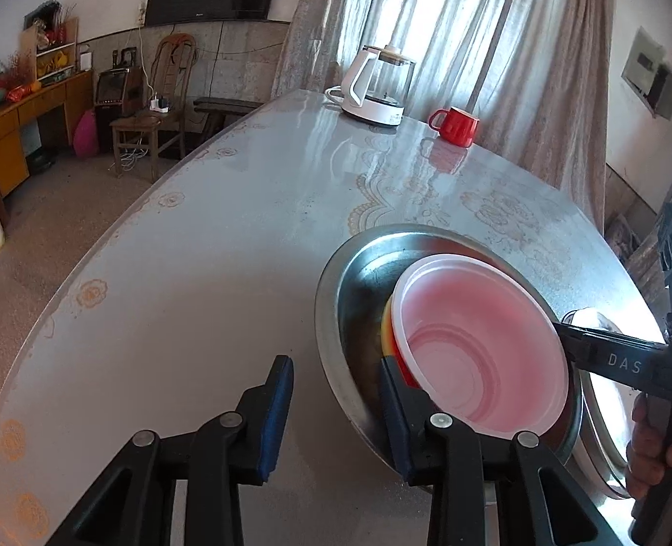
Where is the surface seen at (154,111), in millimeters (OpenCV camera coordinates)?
(-1221, -1114, 1512)

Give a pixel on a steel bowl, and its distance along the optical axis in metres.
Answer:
(361, 286), 0.162 metres

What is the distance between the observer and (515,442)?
0.199 ft

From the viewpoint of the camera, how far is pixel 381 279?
17.6 centimetres

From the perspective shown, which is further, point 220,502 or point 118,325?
point 118,325

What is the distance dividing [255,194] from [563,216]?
2.292 feet

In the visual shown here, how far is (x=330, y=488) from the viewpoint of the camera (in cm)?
11.6

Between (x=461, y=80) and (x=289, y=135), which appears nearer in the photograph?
(x=289, y=135)

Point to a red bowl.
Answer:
(403,368)

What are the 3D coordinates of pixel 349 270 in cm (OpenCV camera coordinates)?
(0.7, -0.1, 15.1)

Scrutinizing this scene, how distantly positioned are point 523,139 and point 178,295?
1989mm

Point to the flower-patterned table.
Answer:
(192,286)

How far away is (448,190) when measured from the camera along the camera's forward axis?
0.41 meters

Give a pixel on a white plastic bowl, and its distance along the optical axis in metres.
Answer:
[481, 334], 0.176 metres

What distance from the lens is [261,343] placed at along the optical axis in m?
0.17

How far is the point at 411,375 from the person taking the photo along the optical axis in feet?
0.35

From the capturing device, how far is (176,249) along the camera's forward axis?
201 mm

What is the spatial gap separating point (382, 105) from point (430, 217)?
0.34 meters

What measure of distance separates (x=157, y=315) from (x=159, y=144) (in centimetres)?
211.2

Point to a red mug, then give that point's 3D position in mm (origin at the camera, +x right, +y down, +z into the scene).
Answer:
(455, 125), at (287, -360, 612)

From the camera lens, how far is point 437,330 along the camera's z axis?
0.18m

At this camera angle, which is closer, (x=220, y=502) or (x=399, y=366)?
(x=220, y=502)
